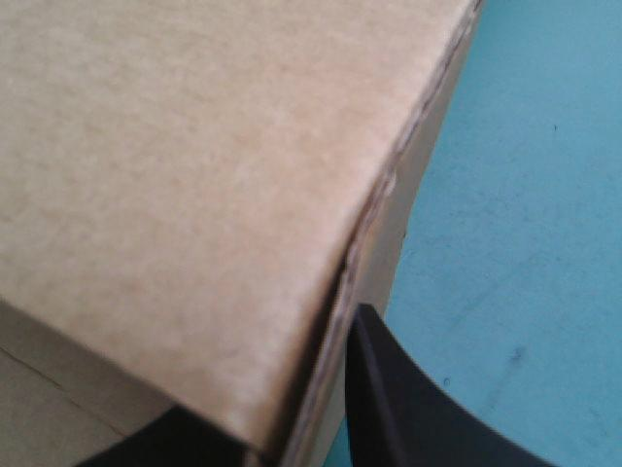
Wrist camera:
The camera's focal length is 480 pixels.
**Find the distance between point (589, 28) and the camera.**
30.9 centimetres

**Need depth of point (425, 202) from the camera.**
26.0 centimetres

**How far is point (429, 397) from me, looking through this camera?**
7.8 centimetres

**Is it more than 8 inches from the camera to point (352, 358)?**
no

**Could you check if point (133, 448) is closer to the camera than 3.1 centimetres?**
no

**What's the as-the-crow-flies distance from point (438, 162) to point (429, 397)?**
20.8 centimetres

